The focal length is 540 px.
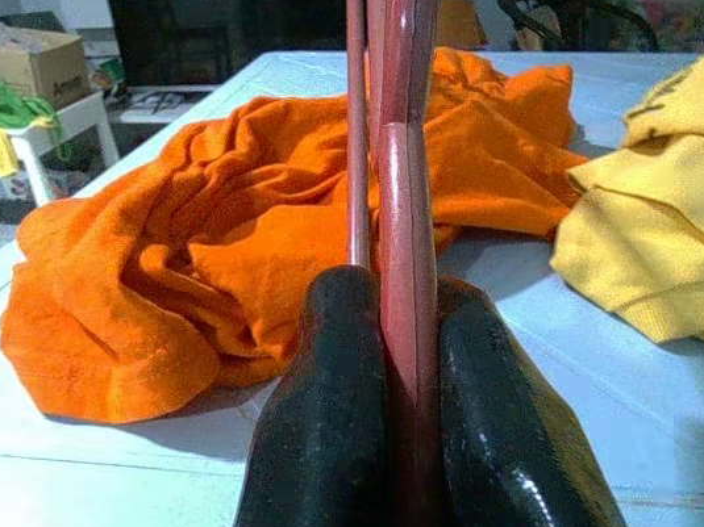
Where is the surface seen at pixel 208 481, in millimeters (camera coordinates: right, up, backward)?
(-43, -66, -163)

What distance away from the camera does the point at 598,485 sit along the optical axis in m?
0.057

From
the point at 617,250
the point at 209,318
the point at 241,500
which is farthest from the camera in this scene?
the point at 617,250

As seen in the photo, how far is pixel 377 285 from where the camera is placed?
0.083 metres

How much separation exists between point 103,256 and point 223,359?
0.052 metres

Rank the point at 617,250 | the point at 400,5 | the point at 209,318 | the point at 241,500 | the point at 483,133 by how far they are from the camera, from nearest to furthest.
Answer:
the point at 241,500 < the point at 400,5 < the point at 209,318 < the point at 617,250 < the point at 483,133

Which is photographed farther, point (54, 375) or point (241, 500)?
point (54, 375)

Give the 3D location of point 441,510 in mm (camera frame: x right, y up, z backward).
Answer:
(11, -29, -63)

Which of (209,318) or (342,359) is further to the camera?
(209,318)

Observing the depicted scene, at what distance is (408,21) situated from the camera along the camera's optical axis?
0.274 ft

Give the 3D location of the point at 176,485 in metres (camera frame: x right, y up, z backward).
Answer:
(-0.052, -0.067, -0.161)

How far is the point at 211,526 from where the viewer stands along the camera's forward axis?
5.92 inches

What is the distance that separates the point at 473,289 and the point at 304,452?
0.114ft

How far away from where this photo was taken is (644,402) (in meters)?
0.191

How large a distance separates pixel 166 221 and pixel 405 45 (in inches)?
5.70

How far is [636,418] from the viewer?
0.185 metres

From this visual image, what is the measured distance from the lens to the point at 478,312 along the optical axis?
0.235 ft

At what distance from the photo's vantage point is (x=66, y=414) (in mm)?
181

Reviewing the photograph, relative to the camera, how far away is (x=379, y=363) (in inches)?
2.59

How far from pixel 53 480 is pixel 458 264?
19.2 centimetres

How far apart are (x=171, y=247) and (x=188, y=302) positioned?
0.025m

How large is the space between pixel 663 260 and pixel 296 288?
148mm

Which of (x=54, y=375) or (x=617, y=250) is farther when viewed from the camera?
(x=617, y=250)
